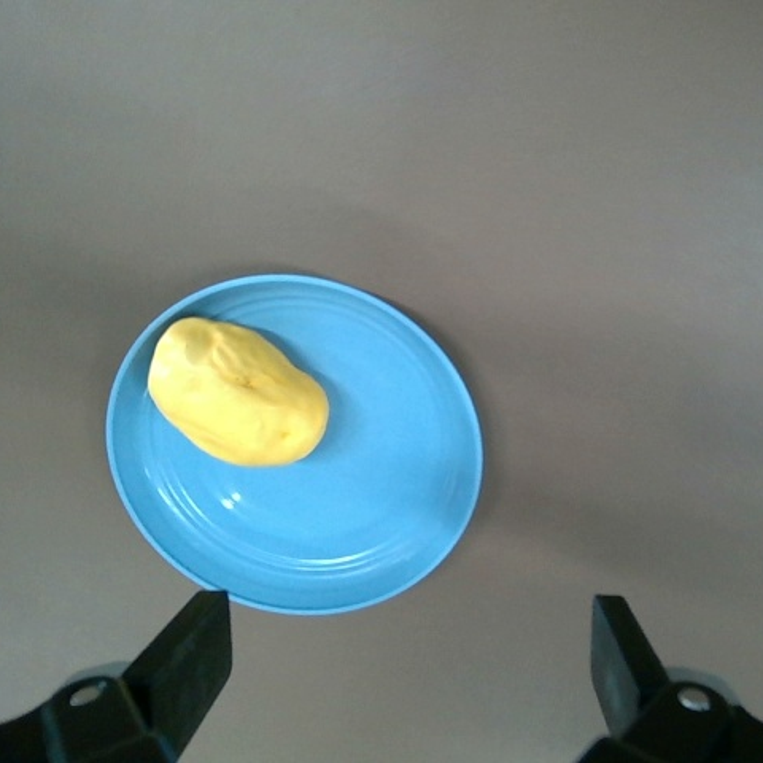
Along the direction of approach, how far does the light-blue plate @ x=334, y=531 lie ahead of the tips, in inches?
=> 7.4 in.
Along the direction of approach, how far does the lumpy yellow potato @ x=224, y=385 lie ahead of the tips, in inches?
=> 4.9 in.
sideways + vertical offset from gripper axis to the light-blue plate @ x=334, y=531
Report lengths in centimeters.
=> Left by 5.8 cm / down by 4.7 cm.
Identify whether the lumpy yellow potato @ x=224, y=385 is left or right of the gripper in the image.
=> Left.
